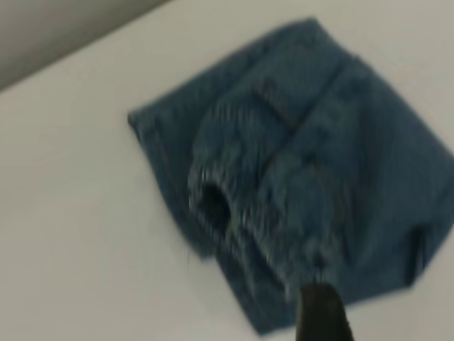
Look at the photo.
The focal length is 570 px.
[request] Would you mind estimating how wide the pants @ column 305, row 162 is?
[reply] Approximately 26.3 centimetres.
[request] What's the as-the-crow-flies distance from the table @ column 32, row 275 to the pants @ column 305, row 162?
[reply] Approximately 30.1 centimetres.
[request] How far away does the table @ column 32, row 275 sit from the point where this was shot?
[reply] Approximately 59.1 centimetres.
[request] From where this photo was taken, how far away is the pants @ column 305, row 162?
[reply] Approximately 59.0 centimetres.
